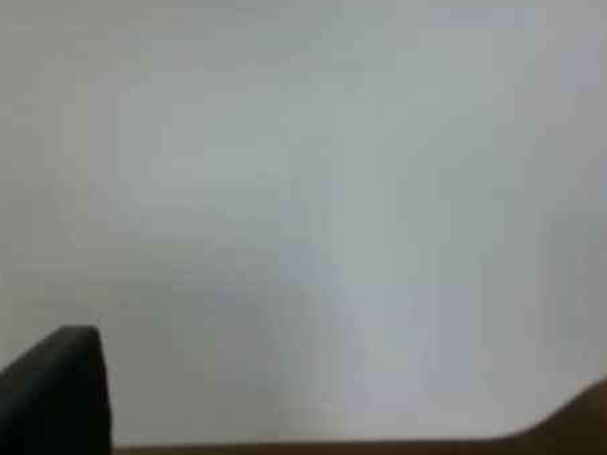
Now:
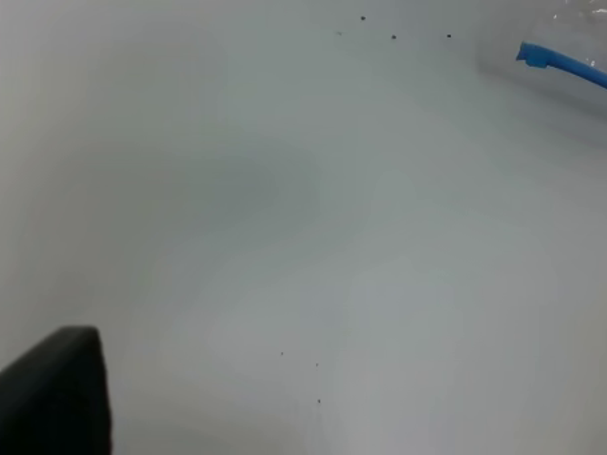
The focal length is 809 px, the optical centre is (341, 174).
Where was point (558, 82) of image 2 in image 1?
out of view
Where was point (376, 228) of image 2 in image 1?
[333, 53]
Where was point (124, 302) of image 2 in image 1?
[52, 169]
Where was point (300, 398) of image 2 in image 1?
[265, 259]
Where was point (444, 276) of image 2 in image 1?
[416, 103]
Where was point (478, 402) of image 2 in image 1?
[460, 244]
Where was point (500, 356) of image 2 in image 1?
[483, 190]
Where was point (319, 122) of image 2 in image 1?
out of view
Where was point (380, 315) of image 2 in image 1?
[346, 157]
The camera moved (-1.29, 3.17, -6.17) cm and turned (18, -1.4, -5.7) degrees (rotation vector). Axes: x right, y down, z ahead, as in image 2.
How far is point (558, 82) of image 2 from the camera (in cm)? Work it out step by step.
Match in image 1: out of view, so can't triangulate
Estimated depth ≈ 47.8 cm
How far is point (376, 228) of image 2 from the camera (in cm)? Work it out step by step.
Match in image 1: (333, 53)
Lens distortion: small
Corrected for the turn = (333, 53) rotated by (-18, 1.4, 5.7) degrees = (352, 310)
Parallax in y = 310 − 228 = 82 px
Pixels from centre = 310 − 174 = 136 px
Depth = (focal length × move down − pixels from centre × move ahead) / parallax = (809 × 3.17 − 136 × (-6.17)) / 82 = (2564.53 − (-839.12)) / 82 = 3403.65 / 82 = 41.5 cm
